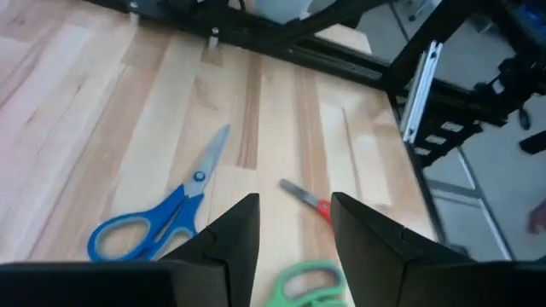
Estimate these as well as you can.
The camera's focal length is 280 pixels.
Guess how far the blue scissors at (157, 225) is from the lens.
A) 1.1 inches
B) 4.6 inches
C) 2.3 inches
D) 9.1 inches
D
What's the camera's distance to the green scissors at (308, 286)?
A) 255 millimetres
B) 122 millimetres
A
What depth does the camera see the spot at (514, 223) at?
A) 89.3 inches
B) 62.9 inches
B
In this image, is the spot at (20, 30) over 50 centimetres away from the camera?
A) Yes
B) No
B
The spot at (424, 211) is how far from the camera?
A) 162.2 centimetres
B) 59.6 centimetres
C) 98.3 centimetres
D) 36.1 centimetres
D
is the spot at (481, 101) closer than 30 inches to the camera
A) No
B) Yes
B
